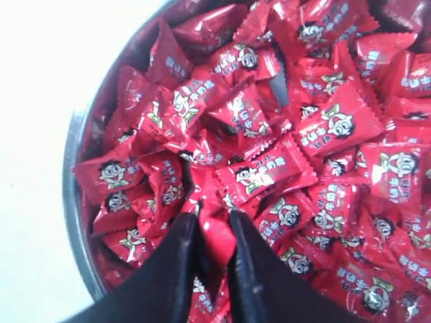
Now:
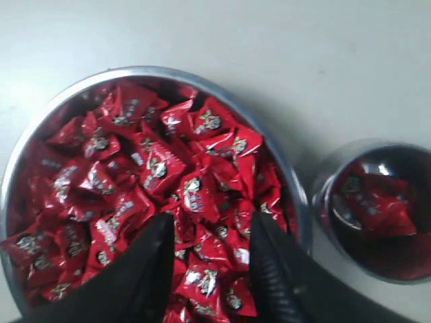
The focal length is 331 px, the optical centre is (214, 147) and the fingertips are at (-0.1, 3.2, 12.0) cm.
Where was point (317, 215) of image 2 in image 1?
out of view
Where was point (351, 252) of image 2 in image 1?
out of view
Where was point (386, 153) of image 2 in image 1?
out of view
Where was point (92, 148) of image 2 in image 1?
[235, 61]
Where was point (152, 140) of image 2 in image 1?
[344, 77]
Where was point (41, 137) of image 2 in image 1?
[167, 20]
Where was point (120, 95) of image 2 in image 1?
out of view
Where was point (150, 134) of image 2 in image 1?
[346, 68]
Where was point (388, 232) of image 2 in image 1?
out of view
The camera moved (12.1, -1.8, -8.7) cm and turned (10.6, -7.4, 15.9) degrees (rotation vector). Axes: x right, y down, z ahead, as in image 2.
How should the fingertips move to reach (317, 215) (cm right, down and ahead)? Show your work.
Same point in image 1: out of view, so can't triangulate
Estimated depth ≈ 19.2 cm
Right of the camera = (x - centre x) * depth / focal length = (317 - 214) * 19.2 / 331 = 6.0 cm
Down from the camera = (y - centre y) * depth / focal length = (215 - 147) * 19.2 / 331 = 3.9 cm
Offset = (right, down, depth) - fingertips = (6.0, 3.9, 19.2) - (-0.1, 3.2, 12.0) = (6.1, 0.7, 7.2) cm
Between the fingers? no
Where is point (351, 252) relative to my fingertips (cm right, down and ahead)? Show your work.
Same point in image 1: out of view, so can't triangulate
Estimated depth ≈ 17.5 cm
Right of the camera = (x - centre x) * depth / focal length = (351 - 214) * 17.5 / 331 = 7.2 cm
Down from the camera = (y - centre y) * depth / focal length = (252 - 147) * 17.5 / 331 = 5.6 cm
Offset = (right, down, depth) - fingertips = (7.2, 5.6, 17.5) - (-0.1, 3.2, 12.0) = (7.3, 2.4, 5.5) cm
Between the fingers? no
